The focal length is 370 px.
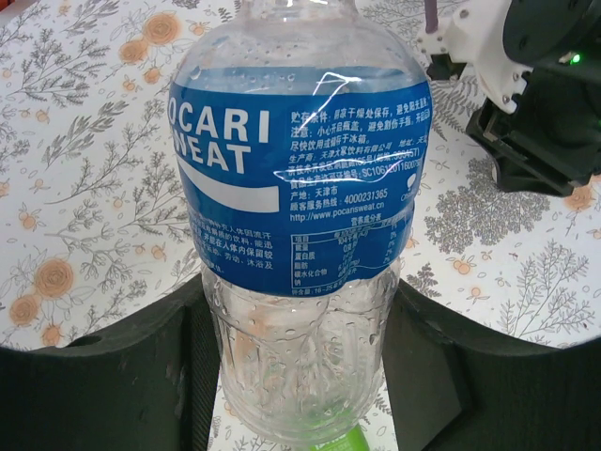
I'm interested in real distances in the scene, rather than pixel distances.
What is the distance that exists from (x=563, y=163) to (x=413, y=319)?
246 millimetres

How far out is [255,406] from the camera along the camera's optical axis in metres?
0.119

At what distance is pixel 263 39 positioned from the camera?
0.077 meters

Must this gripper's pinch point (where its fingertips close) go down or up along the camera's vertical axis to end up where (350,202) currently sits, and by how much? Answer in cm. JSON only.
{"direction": "up", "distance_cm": 2.4}

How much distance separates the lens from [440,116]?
1.268 ft

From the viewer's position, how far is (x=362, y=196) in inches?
2.92

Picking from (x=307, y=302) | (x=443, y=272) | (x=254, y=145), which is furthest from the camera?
(x=443, y=272)

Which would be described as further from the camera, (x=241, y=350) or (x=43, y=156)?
(x=43, y=156)

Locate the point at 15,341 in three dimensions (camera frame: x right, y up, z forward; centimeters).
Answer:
(-27.6, -11.3, 35.7)

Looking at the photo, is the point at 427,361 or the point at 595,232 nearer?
the point at 427,361

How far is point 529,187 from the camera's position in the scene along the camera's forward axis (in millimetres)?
327

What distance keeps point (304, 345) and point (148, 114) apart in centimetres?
37.0

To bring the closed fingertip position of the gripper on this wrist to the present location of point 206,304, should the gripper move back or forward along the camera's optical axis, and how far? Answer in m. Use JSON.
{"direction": "back", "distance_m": 0.034}

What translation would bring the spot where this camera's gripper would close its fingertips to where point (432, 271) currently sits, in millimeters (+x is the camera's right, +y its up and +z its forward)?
(131, -25, 210)

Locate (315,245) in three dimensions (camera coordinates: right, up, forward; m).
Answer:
(0.004, -0.004, 0.077)

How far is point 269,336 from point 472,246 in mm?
322

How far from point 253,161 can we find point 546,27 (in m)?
0.182

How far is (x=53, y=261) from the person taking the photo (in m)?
0.370

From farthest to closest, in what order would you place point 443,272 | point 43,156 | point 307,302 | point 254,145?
point 43,156
point 443,272
point 307,302
point 254,145

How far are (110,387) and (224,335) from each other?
5.3 centimetres

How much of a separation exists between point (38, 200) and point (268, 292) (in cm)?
39.9

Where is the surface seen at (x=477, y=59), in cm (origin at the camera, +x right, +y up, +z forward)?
(11.9, 11.0, 24.1)

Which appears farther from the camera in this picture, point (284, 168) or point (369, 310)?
point (369, 310)

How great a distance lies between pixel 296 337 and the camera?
96mm

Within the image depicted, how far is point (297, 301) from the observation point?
87 millimetres

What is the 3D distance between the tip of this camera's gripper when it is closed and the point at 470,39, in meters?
0.201

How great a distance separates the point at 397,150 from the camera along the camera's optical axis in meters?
0.073
